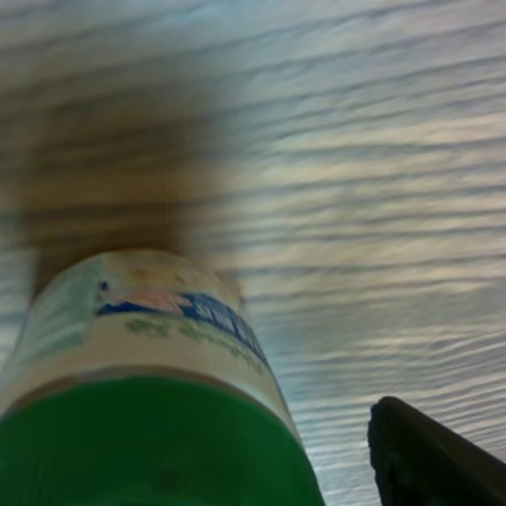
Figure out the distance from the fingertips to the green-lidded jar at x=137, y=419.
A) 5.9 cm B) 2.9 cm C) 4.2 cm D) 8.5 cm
B
